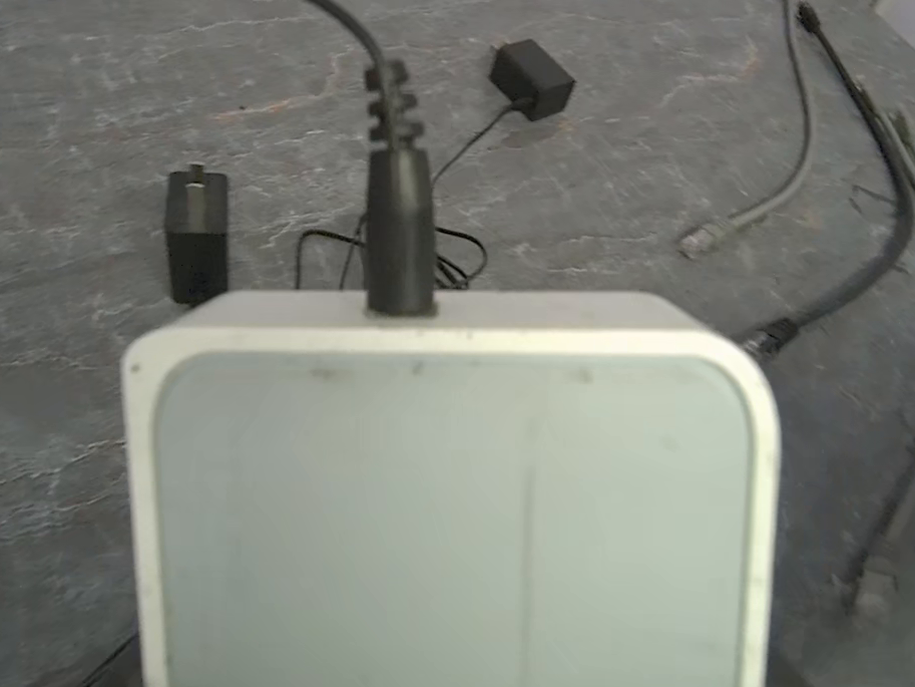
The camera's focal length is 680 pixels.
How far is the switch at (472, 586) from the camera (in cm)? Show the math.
Actual size ~ 6.9 cm
Edge pixels: (135, 586), (772, 586)
Size in the image = 772 - 135 = 637 px
Distance = focal length * actual size / size in the image = 680 * 6.9 / 637 = 7.4 cm
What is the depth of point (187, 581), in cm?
7.2
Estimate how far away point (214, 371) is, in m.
0.070
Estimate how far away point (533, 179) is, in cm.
43.5
